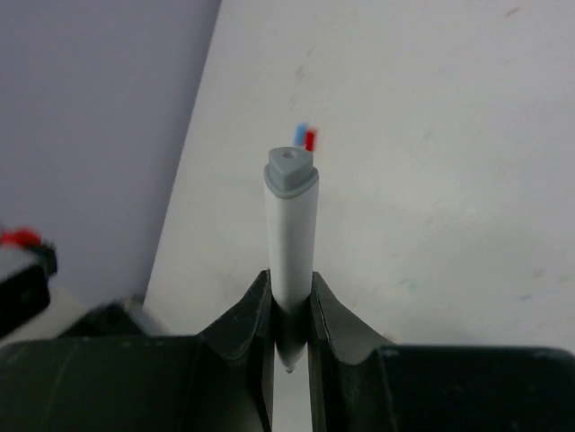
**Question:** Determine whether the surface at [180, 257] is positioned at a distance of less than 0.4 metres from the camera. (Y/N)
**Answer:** N

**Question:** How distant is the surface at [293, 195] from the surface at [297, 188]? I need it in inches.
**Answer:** 0.1 inches

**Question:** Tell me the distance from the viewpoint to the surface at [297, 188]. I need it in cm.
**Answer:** 9.3 centimetres

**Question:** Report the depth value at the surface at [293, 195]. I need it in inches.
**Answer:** 3.6 inches

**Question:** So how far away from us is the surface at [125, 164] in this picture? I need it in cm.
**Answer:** 69.8 centimetres

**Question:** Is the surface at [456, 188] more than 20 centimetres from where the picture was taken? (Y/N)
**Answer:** Y

